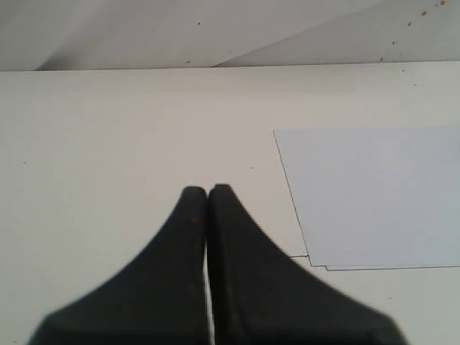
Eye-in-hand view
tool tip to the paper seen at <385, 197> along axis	27.3 centimetres
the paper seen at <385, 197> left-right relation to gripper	right
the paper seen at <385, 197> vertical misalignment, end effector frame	15.1 centimetres down
